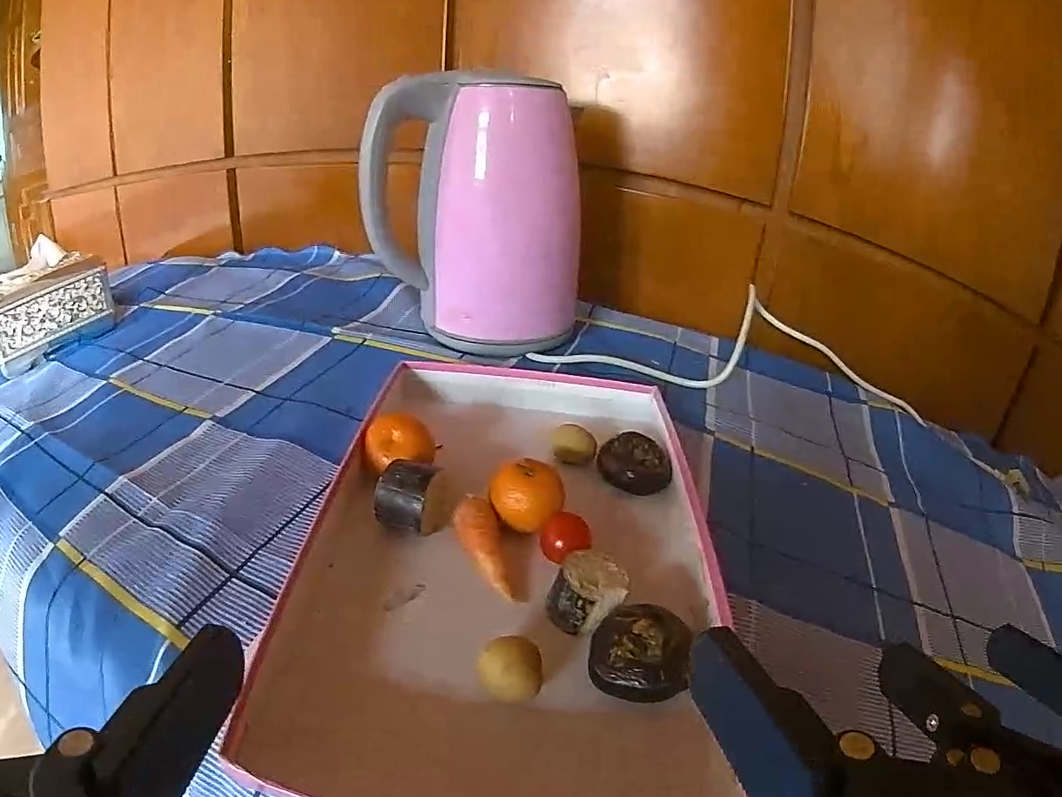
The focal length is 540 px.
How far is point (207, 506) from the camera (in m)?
0.29
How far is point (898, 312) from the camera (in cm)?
43.0
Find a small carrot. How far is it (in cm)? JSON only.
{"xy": [476, 522], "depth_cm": 26.5}
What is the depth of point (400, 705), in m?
0.20
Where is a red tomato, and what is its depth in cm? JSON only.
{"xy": [563, 533], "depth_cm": 25.6}
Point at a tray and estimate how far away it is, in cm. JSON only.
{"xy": [364, 710], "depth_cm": 20.0}
